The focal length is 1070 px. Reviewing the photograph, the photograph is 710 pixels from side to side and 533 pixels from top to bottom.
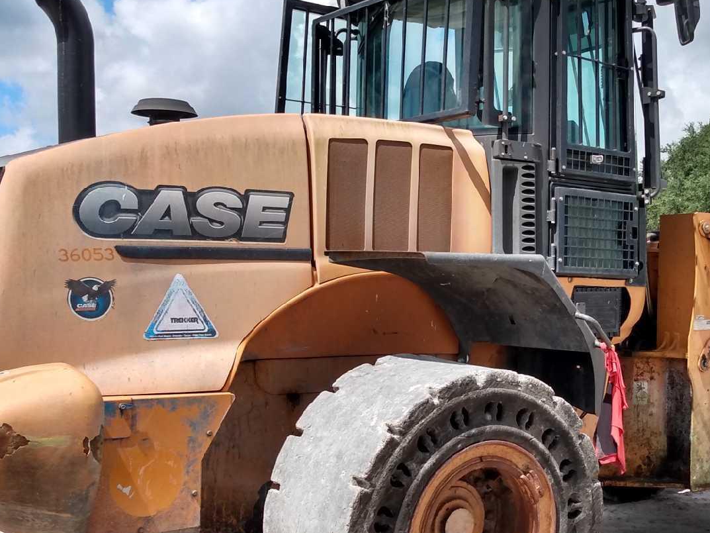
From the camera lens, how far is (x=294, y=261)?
445cm

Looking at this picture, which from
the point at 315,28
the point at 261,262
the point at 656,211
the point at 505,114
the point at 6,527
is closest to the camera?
the point at 6,527

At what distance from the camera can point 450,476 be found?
407 centimetres

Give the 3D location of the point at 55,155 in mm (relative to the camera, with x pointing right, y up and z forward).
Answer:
(-1111, 408, 4144)

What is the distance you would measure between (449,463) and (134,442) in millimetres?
1169

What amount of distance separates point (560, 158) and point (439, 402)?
1.94 meters

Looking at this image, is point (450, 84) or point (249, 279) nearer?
point (249, 279)

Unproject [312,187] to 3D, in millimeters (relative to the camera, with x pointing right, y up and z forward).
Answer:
(-173, 329, 4543)

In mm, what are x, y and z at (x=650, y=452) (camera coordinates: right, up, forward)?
(1719, -1080, 6025)

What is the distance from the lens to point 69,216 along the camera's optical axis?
13.5 ft

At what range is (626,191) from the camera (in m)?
5.80

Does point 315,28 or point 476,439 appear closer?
point 476,439

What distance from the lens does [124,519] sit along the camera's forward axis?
3.95 metres

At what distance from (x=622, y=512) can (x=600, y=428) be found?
283cm

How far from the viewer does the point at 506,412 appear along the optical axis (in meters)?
4.23

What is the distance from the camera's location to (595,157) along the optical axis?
5612 mm

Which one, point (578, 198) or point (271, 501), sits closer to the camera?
point (271, 501)

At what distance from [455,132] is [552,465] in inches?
66.8

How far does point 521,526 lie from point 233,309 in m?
1.49

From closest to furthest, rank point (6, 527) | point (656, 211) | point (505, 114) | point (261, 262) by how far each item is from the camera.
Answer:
point (6, 527), point (261, 262), point (505, 114), point (656, 211)

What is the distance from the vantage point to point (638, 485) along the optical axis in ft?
19.8

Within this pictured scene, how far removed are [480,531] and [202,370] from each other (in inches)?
51.2

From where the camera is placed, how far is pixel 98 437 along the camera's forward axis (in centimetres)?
370
